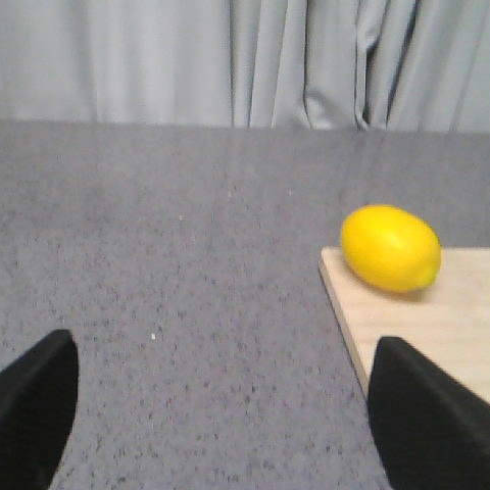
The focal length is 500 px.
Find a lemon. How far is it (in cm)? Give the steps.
Location: (392, 249)
Edge pixels: (341, 232), (439, 264)
Apparent size = √((439 - 341)² + (264 - 232)²) = 103 px
Real size ≈ 7.9 cm
Distance from the camera = focal length × real size / apparent size = 500 × 7.9 / 103 = 38.3 cm
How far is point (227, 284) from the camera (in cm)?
44.5
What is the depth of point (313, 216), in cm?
54.4
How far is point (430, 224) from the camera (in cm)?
54.6
